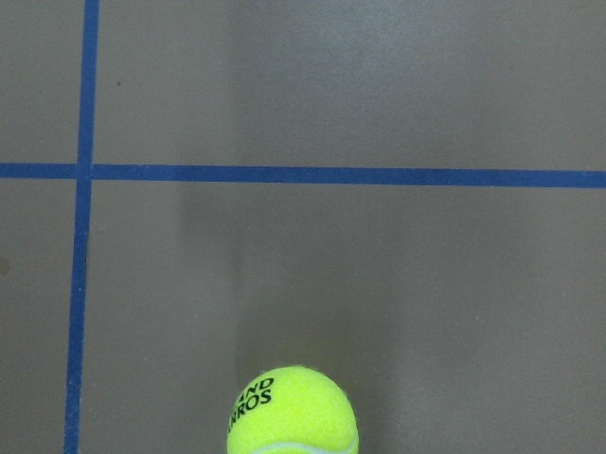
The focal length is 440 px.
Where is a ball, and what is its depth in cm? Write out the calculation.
Position in the image: (291, 410)
Edge pixels: (233, 410), (352, 410)
Apparent size = 352 - 233 = 119 px
Physical size ≈ 6.3 cm
Depth = focal length * physical size / apparent size = 440 * 6.3 / 119 = 23.3 cm
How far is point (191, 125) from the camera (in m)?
0.28
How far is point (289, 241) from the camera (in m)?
0.28
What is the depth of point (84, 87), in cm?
28.7
